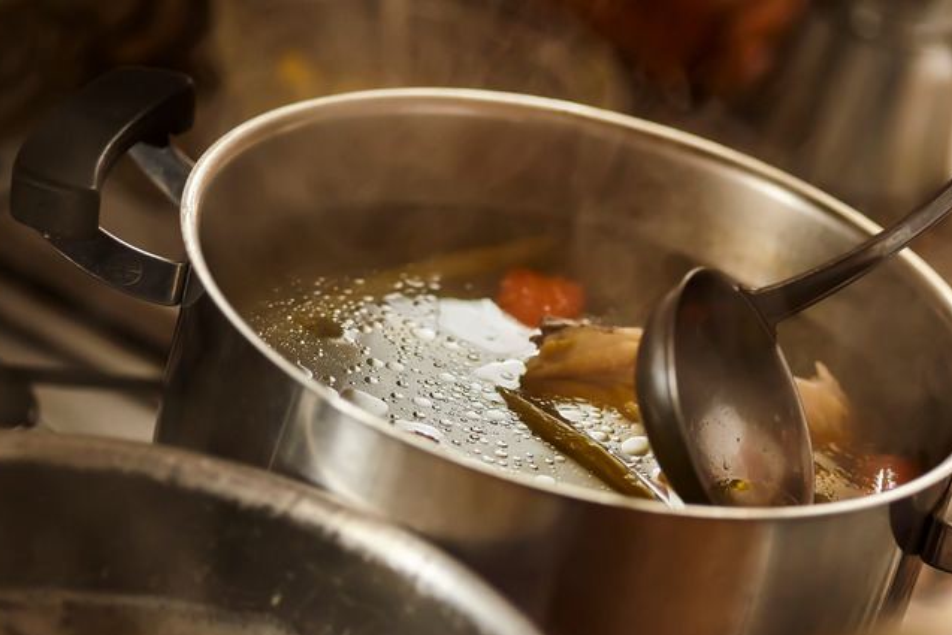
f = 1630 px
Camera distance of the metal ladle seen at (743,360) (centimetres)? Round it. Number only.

46

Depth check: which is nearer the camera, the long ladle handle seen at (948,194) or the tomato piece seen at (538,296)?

long ladle handle

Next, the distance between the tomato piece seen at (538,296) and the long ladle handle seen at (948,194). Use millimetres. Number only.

140

